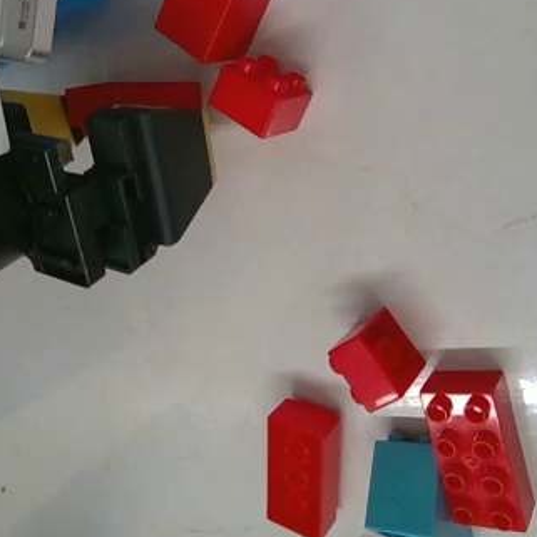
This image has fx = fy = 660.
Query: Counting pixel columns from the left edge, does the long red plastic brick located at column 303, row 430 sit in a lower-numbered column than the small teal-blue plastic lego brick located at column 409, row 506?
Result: yes
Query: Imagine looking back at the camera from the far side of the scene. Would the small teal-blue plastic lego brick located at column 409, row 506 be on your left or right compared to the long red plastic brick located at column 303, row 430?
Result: left
